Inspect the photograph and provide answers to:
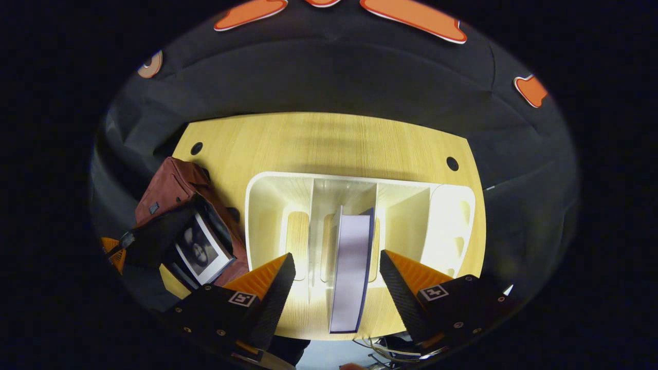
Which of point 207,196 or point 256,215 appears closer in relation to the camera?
point 256,215

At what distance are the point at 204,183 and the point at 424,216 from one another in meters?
0.492

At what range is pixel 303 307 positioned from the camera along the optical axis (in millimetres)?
301

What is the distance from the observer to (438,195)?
0.200 meters

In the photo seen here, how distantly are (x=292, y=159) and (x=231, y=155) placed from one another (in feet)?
0.654

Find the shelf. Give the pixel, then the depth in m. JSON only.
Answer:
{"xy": [360, 180], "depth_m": 0.192}

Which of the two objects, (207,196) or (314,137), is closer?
(207,196)

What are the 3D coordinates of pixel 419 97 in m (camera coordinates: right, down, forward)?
(0.208, -0.240, 0.283)

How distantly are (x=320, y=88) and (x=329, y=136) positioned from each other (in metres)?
0.159

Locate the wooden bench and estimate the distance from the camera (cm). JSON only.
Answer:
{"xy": [329, 139], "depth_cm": 42.8}

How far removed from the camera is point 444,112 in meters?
0.309

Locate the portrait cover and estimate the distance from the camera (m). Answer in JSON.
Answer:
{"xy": [200, 249], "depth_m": 0.279}

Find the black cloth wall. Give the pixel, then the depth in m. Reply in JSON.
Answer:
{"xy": [329, 77], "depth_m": 0.259}

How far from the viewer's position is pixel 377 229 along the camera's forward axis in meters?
0.346

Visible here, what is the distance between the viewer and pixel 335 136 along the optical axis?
1.410 feet

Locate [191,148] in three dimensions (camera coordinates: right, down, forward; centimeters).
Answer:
(-52.1, -17.7, 43.9)

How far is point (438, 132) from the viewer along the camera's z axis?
1.448 ft

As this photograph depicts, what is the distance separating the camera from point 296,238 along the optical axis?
1.144 ft

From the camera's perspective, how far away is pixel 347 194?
0.799 feet

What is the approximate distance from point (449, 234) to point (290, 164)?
384 millimetres

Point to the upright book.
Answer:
(352, 267)

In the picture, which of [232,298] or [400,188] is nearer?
[232,298]
